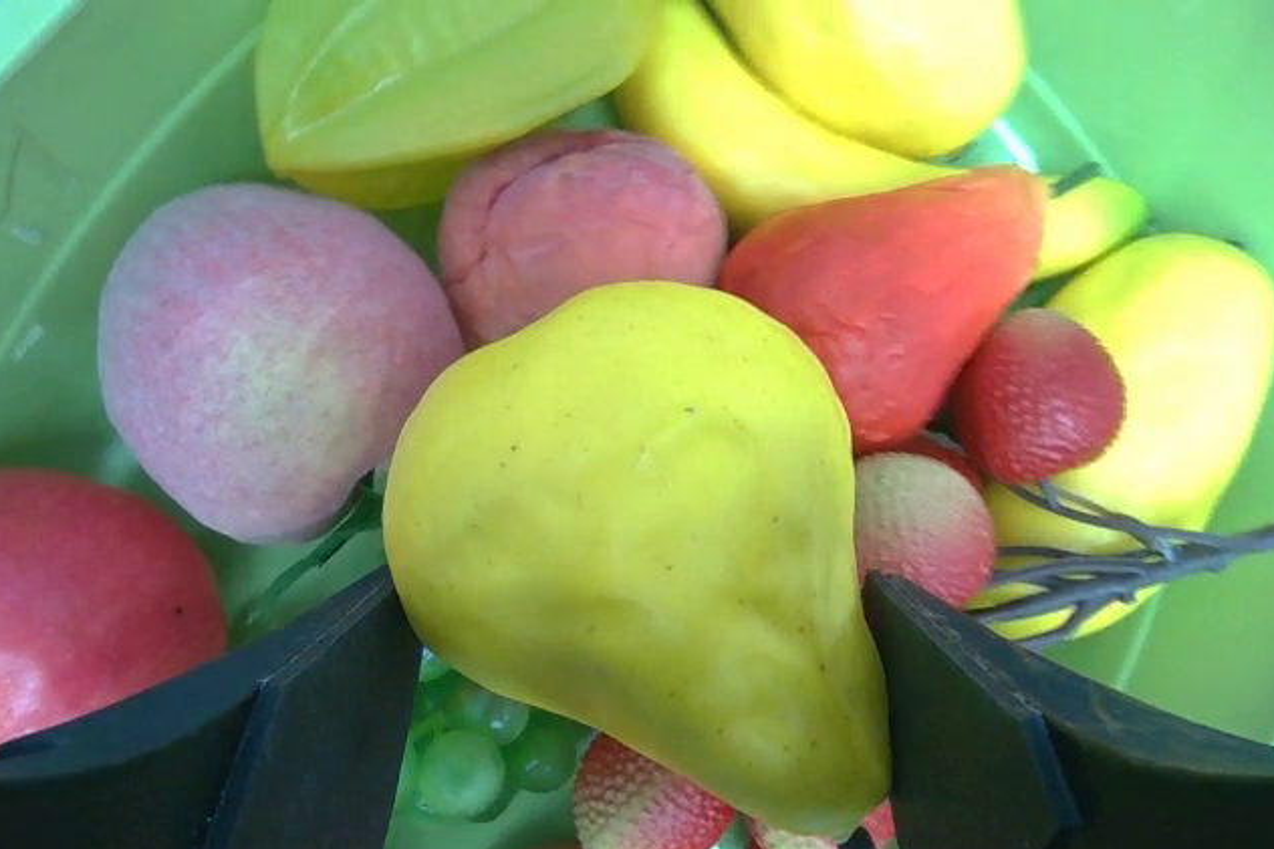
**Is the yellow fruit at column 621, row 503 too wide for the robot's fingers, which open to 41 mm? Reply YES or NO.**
YES

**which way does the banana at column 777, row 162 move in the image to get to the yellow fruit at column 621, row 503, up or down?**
down

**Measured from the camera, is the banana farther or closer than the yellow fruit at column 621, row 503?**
farther

